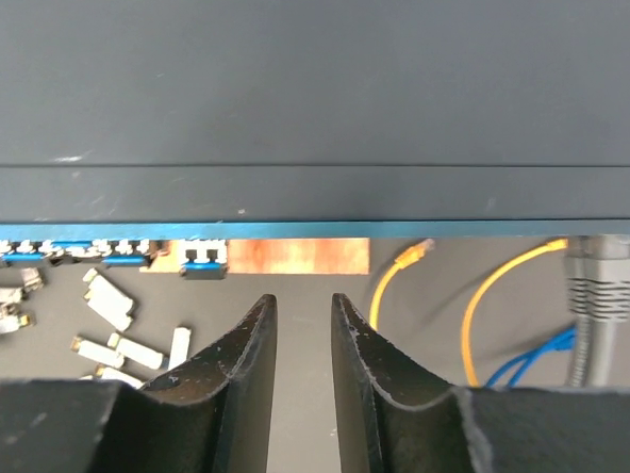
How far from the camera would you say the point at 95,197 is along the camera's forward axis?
0.115 meters

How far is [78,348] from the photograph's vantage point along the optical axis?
40.0 centimetres

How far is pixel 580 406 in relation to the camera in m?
0.033

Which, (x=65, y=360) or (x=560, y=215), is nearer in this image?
(x=560, y=215)

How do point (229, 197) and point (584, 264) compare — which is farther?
point (584, 264)

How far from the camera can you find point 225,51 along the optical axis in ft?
0.382

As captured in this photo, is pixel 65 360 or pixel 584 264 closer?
pixel 584 264

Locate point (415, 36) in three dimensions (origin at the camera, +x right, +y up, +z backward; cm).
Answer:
(2.9, 5.7, -12.0)

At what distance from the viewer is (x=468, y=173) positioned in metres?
0.121

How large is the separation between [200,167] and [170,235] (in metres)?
0.021

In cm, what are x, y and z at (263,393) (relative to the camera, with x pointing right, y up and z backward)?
(-1.3, -3.8, -10.0)

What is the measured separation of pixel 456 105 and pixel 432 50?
0.017 meters

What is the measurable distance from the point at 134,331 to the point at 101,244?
0.318 meters

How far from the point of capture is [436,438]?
40 mm

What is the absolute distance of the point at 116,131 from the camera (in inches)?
4.53

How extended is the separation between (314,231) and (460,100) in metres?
0.057

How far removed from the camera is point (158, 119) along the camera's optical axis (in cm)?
11.6
